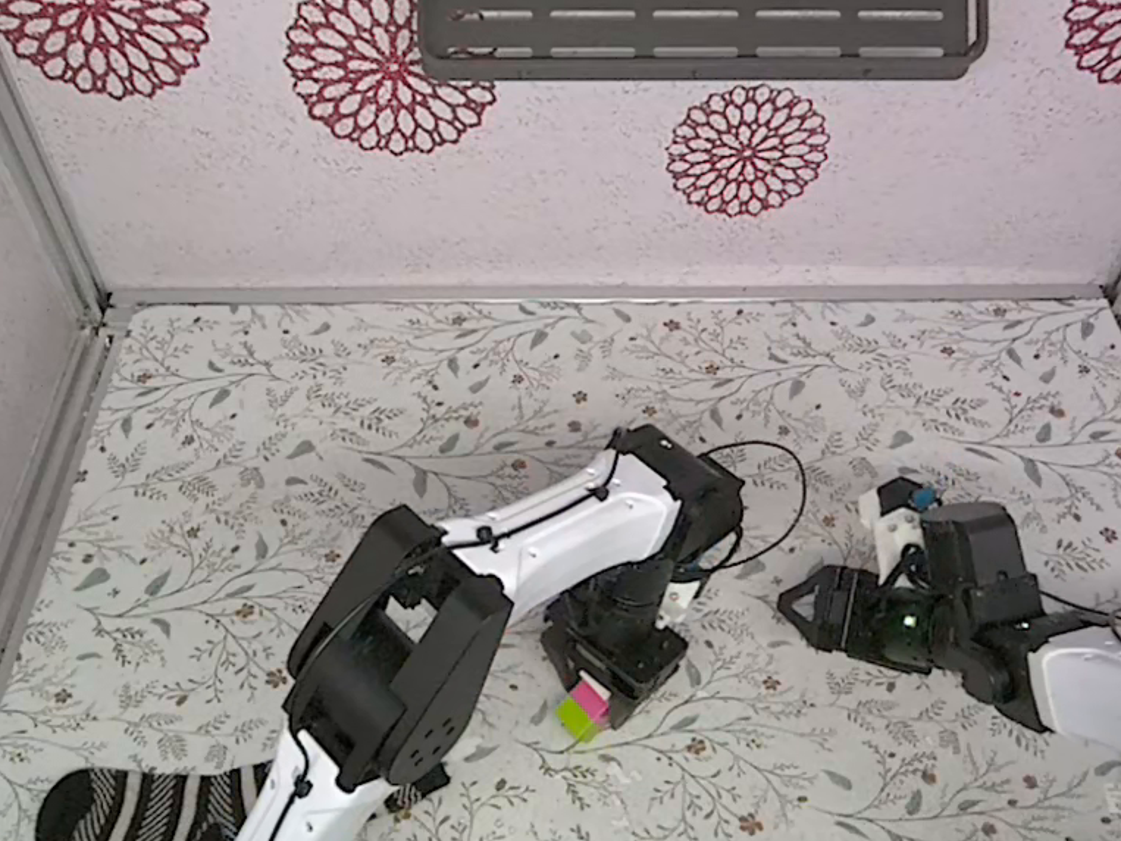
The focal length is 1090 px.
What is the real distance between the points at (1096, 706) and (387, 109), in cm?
82.6
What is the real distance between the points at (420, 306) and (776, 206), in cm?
41.1
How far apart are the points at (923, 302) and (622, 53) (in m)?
0.503
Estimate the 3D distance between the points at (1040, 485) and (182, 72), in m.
0.935
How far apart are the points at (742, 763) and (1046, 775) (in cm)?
24.6
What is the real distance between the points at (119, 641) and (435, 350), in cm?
43.3
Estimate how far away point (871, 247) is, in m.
1.255
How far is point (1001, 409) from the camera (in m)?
1.142
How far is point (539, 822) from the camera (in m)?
0.870
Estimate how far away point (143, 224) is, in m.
1.206
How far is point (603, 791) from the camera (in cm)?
88.4
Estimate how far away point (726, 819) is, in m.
0.873
